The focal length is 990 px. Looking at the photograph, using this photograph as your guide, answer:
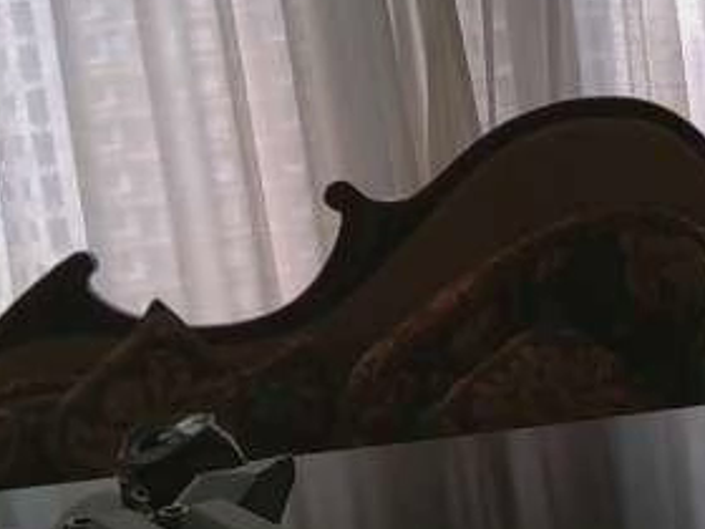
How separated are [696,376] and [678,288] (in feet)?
0.547

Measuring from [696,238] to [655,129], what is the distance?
0.947 feet

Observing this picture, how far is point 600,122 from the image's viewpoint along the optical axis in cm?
191.6

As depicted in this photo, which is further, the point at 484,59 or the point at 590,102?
the point at 484,59

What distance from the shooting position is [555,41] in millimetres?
2527

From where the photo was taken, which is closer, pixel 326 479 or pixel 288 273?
pixel 326 479

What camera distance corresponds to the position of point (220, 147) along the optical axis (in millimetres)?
2632

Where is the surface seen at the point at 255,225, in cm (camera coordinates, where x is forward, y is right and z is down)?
(263.6, -24.6, -10.3)

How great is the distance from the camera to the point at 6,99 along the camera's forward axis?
8.756 feet

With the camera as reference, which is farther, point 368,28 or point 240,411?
point 368,28

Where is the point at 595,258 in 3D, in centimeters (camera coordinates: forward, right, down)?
(170.3, 43.0, -1.1)

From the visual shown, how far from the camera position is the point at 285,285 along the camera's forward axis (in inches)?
104.08

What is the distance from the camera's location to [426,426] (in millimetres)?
1669

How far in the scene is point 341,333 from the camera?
1.925m

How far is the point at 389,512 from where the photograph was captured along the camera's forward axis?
0.651 metres

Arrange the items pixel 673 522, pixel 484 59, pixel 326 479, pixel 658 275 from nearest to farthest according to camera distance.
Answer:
pixel 673 522 < pixel 326 479 < pixel 658 275 < pixel 484 59

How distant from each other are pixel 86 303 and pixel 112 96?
75.2 centimetres

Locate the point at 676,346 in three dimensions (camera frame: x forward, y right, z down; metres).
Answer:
(1.634, 0.554, 0.141)

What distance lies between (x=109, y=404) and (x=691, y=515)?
1331mm

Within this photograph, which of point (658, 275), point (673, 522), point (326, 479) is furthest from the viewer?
point (658, 275)

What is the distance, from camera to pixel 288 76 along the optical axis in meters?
2.586

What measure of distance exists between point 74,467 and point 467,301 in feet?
2.368

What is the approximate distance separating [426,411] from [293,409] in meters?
0.257
